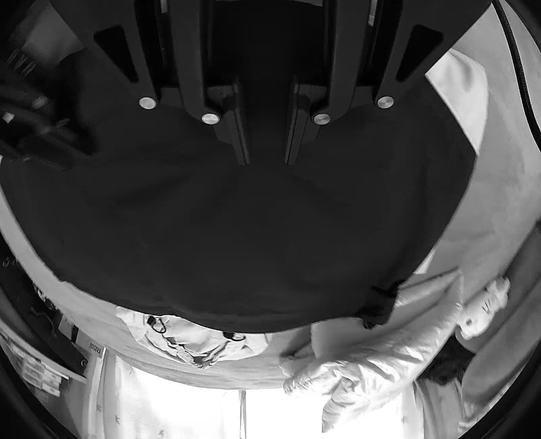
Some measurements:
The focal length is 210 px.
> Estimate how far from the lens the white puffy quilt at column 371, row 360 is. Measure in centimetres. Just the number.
16.6
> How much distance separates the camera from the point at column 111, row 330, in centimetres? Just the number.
33.6
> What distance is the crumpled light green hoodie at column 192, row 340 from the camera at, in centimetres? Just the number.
28.2
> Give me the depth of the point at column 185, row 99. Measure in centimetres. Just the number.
6.2
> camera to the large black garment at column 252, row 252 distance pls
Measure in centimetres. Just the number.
14.9
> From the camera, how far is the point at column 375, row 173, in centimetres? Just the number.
11.9
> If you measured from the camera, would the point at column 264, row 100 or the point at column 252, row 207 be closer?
point at column 264, row 100
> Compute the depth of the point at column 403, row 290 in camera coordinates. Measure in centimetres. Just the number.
23.0
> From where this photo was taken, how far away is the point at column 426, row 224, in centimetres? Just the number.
14.2
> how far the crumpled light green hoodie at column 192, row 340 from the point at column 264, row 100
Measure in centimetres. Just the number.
35.8
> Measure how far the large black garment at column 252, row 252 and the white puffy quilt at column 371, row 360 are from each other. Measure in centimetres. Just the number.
18.7
